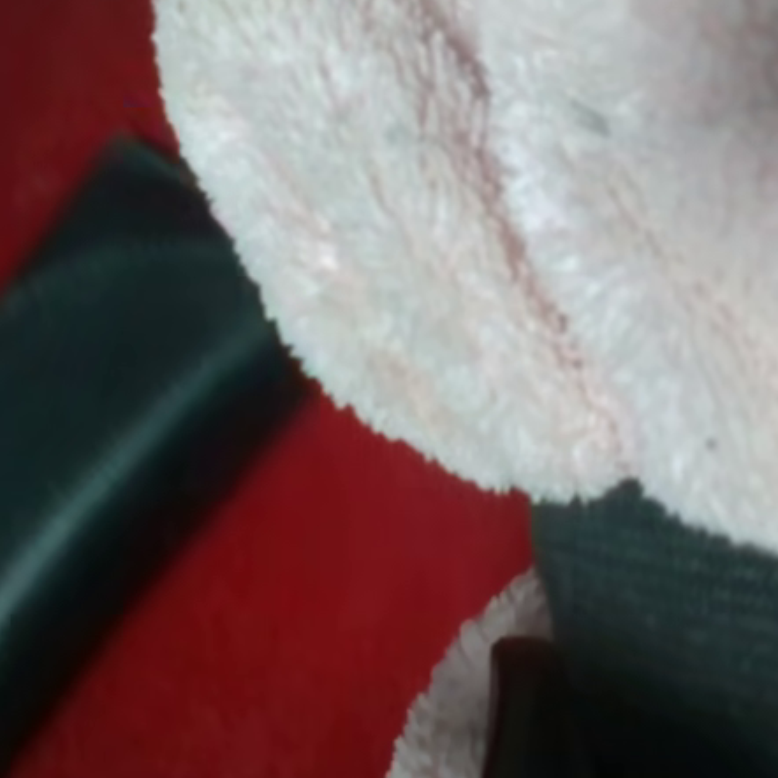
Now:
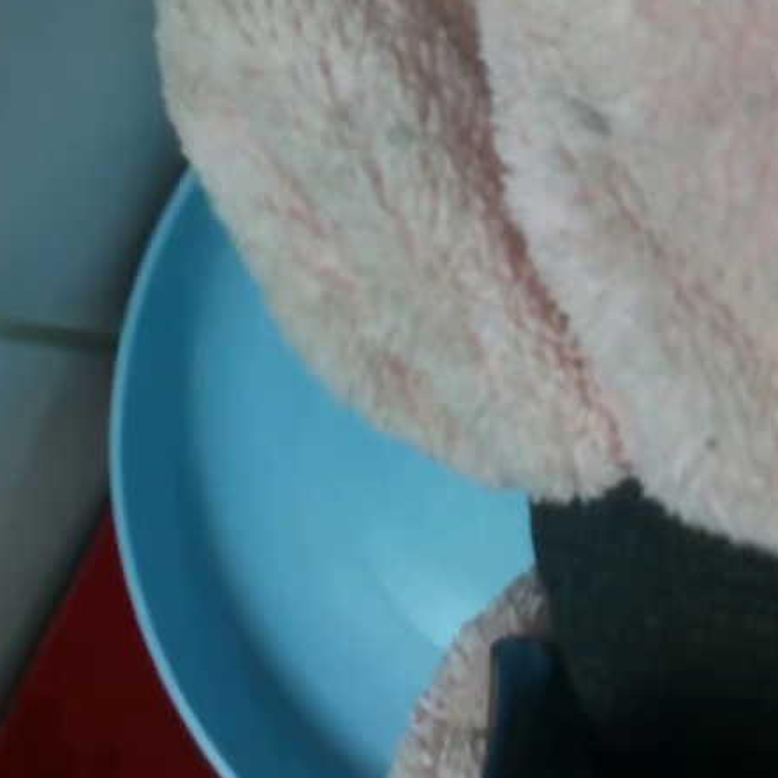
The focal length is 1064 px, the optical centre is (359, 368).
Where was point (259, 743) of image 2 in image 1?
out of view
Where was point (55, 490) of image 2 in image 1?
out of view
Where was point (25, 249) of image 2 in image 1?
out of view
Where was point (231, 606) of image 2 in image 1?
out of view
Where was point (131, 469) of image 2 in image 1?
out of view
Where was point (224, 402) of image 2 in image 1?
out of view
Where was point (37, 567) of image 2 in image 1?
out of view
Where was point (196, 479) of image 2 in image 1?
out of view
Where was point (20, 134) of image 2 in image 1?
out of view
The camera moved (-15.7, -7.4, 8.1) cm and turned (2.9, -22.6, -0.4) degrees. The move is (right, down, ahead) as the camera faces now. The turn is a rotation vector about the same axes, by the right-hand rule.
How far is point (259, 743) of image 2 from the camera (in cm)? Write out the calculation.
In image 1: out of view, so can't triangulate
Depth ≈ 23.8 cm
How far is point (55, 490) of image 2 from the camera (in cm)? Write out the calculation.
In image 1: out of view, so can't triangulate
Depth ≈ 29.3 cm
